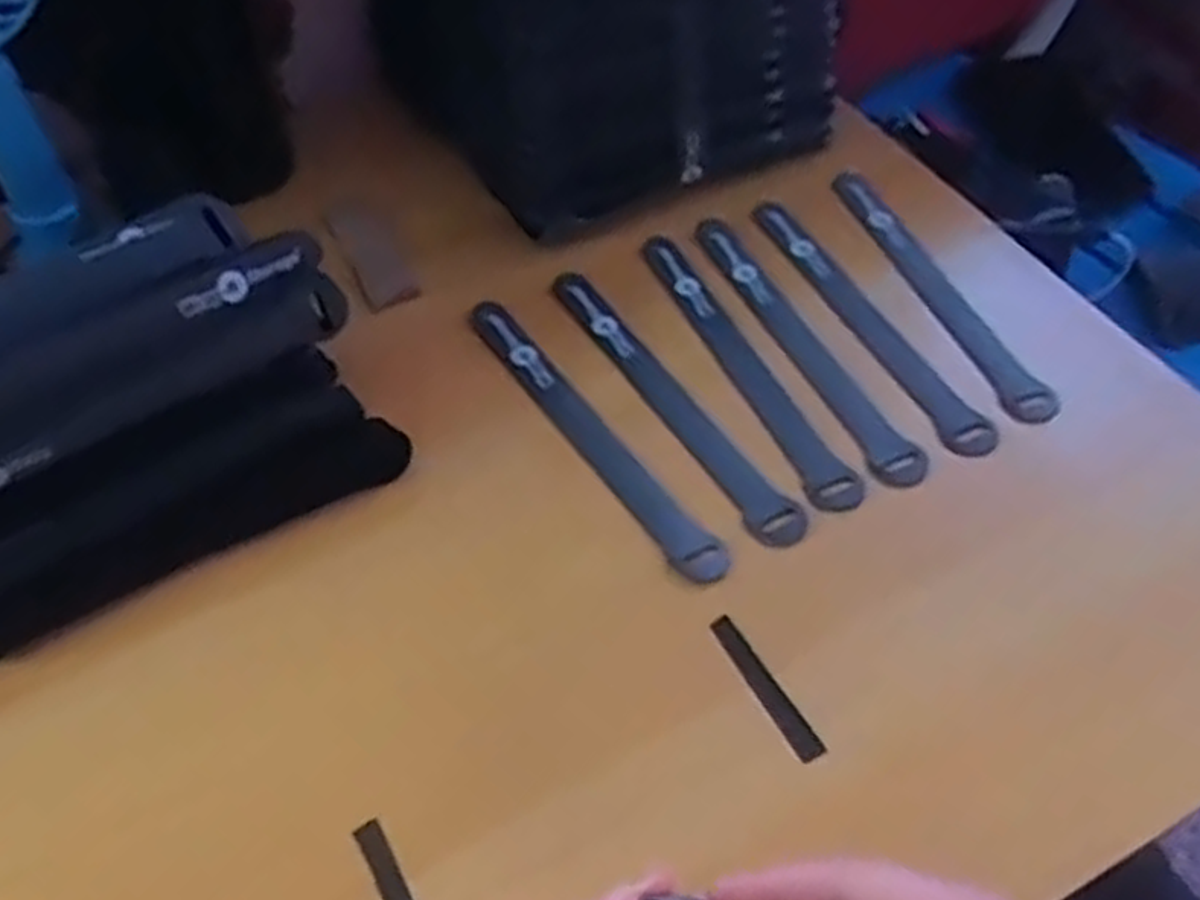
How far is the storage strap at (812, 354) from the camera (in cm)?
54.3
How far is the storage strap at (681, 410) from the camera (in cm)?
52.2
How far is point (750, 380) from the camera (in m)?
0.53
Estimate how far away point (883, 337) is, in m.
0.55
